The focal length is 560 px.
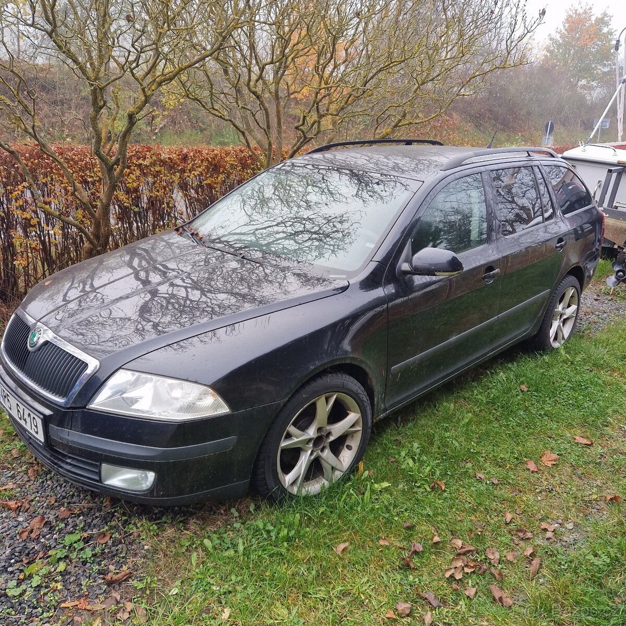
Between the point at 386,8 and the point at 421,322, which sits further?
the point at 386,8

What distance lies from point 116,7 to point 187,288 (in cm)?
369

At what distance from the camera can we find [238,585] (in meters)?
2.37

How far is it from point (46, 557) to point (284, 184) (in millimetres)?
2503

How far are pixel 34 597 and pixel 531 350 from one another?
3.92 metres

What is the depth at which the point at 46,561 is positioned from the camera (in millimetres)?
2457

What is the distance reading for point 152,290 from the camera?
2830mm

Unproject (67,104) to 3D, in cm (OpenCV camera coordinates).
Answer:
(-430, -366, 981)

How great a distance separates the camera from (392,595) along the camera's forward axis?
238 cm

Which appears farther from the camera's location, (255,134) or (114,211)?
(255,134)

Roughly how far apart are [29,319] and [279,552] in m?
1.65

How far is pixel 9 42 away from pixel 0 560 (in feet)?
15.1

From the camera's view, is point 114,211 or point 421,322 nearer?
point 421,322

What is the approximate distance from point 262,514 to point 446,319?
5.12 feet

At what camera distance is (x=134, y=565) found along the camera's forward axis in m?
2.45

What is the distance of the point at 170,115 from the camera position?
15.2 metres

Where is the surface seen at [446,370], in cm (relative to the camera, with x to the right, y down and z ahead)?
(85, 36, 357)

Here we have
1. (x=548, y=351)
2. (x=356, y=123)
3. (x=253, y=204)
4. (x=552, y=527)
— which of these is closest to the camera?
(x=552, y=527)

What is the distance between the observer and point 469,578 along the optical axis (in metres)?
2.49

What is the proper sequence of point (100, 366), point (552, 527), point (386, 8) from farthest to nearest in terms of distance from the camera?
point (386, 8), point (552, 527), point (100, 366)

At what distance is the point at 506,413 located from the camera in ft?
12.5

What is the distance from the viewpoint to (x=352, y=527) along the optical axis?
270 cm

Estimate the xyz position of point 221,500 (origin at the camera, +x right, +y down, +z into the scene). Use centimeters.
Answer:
(-44, 91, 272)
